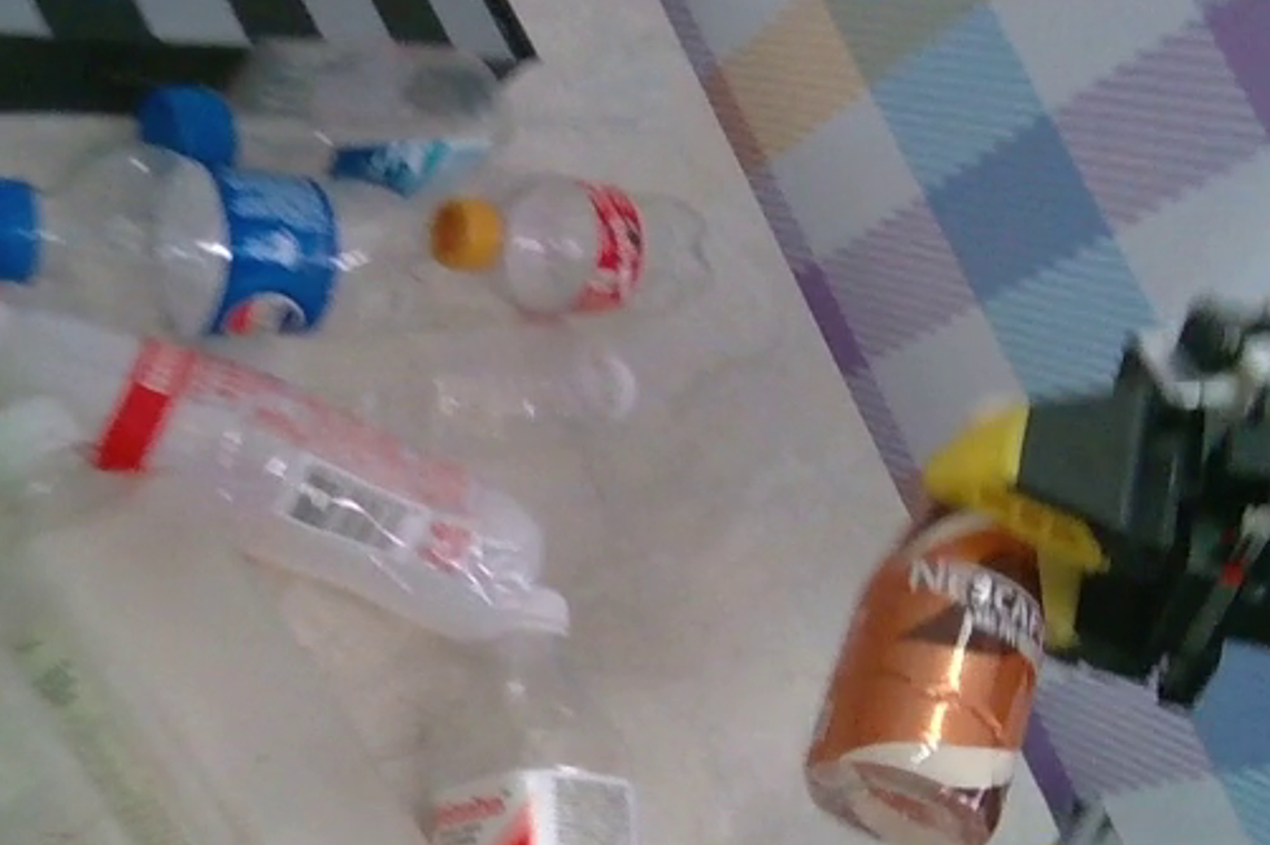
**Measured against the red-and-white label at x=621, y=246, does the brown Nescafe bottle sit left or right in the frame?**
right

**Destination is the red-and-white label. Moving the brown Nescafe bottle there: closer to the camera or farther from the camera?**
farther

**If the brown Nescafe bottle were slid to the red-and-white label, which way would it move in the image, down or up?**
up

